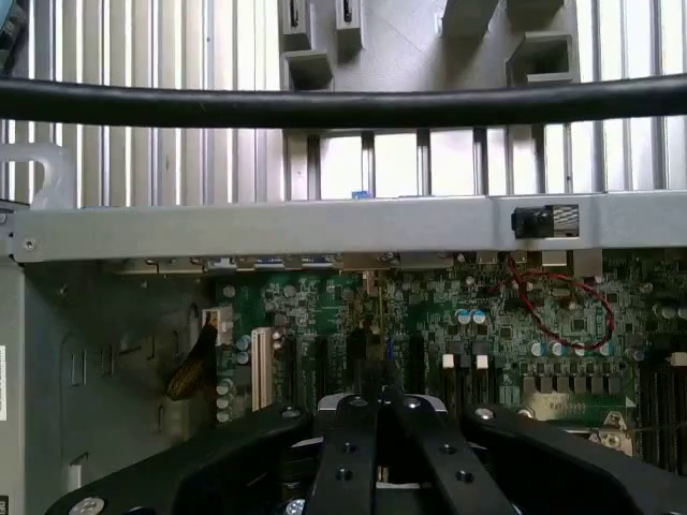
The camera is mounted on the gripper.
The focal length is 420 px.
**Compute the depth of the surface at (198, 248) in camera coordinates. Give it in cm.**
13.4

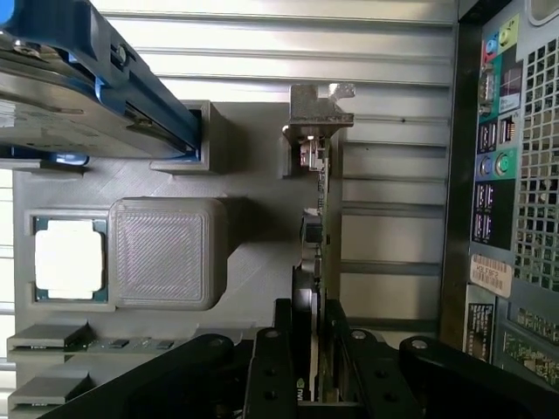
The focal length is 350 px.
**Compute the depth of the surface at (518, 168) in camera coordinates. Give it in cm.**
17.1

